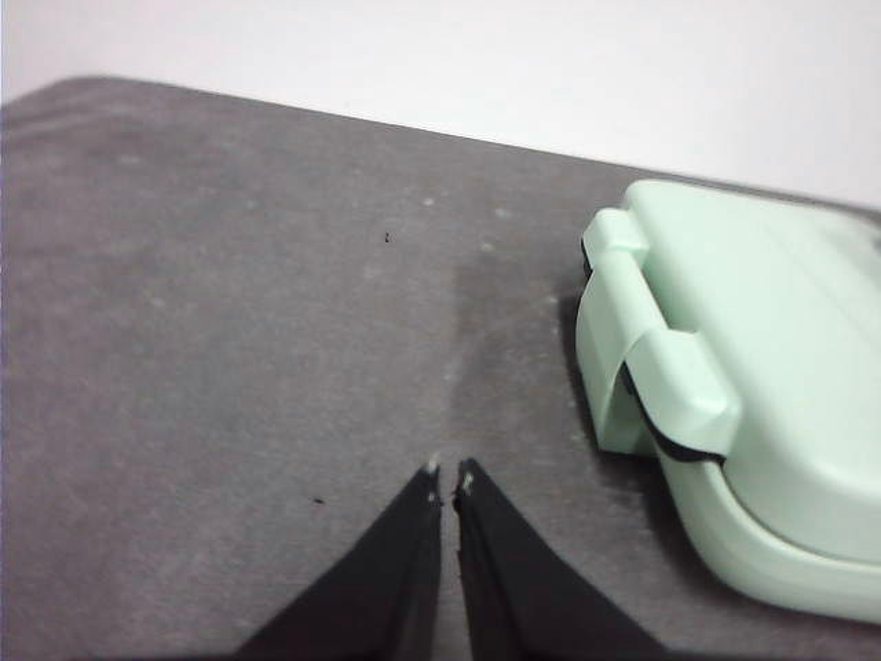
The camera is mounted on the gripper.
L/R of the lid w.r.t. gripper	right
